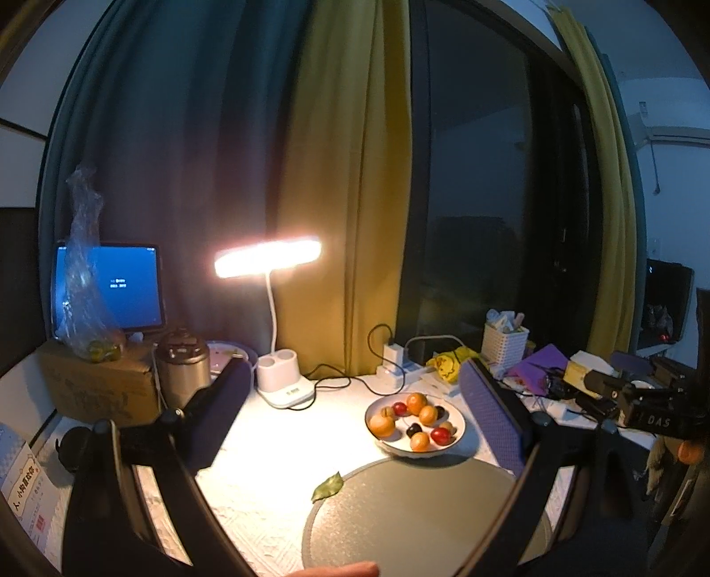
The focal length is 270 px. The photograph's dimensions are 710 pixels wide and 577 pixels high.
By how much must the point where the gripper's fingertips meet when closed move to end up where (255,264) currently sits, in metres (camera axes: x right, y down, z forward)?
(-0.134, -0.065, 0.227)

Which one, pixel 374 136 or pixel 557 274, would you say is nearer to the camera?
pixel 374 136

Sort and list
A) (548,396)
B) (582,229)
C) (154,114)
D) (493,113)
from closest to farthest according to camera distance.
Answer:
(154,114) → (548,396) → (493,113) → (582,229)

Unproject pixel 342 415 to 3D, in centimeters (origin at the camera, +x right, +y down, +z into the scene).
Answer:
(-2.1, 24.3, 47.4)

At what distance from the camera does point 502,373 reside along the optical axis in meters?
0.588

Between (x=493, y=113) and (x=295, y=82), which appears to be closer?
(x=295, y=82)

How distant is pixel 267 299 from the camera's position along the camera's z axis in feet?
1.600

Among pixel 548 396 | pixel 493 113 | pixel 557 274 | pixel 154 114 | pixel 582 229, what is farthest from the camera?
pixel 557 274

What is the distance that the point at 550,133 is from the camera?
0.864 metres

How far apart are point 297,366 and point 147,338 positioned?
31.1cm

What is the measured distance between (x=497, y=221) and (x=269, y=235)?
725 mm

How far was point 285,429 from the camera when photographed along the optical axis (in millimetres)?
412

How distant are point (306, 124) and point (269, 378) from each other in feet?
1.589

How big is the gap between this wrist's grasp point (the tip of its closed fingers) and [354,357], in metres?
0.504

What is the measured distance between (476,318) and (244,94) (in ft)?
2.994

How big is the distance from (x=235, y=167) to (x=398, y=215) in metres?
0.333

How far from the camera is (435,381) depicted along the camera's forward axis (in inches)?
22.70

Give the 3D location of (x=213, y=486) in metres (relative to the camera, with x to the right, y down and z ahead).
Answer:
(-0.188, 0.268, 0.253)

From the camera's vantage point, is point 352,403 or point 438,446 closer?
point 438,446

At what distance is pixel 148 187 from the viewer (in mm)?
387

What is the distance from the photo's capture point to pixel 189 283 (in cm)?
49.4

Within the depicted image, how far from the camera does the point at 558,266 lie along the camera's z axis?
0.946 meters

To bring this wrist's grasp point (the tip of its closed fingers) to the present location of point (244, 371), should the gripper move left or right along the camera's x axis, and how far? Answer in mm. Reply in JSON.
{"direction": "left", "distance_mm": 46}

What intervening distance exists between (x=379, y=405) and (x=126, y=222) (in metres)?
0.607

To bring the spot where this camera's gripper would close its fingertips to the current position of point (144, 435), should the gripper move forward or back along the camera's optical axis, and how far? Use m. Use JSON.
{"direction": "back", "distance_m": 0.074}

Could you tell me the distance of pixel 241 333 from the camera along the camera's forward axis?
53.1 centimetres

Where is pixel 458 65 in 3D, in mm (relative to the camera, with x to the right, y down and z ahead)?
(346, -730, 626)
